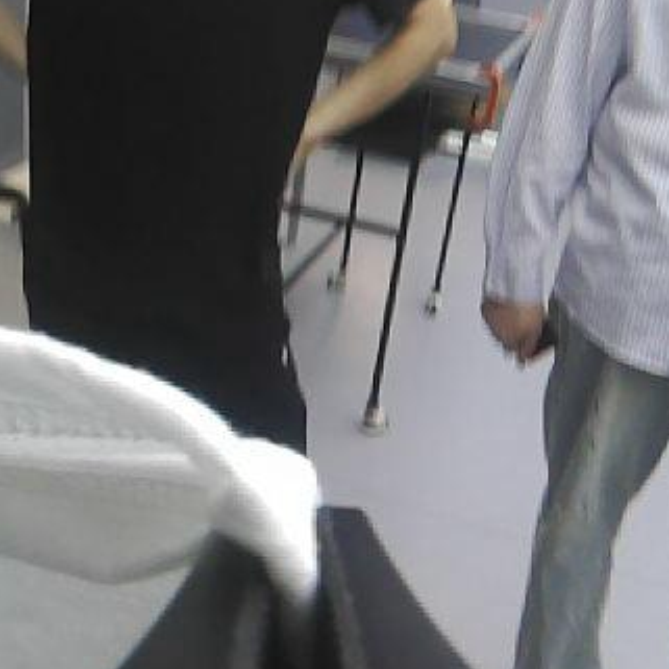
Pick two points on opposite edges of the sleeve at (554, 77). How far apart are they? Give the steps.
Real span: about 10.1 cm
Edges: (524, 68), (607, 95)
Span in pixels = sqrt((607 - 524)^2 + (95 - 68)^2) = 87 px
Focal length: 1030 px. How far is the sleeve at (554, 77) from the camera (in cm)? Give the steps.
Distance = focal length * real span / span in pixels = 1030 * 10.1 / 87 = 119.6 cm
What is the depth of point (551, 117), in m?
1.20
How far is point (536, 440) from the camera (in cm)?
284.8
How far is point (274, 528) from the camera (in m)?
0.11
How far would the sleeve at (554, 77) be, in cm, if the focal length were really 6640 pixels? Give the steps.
Distance = focal length * real span / span in pixels = 6640 * 10.1 / 87 = 770.9 cm
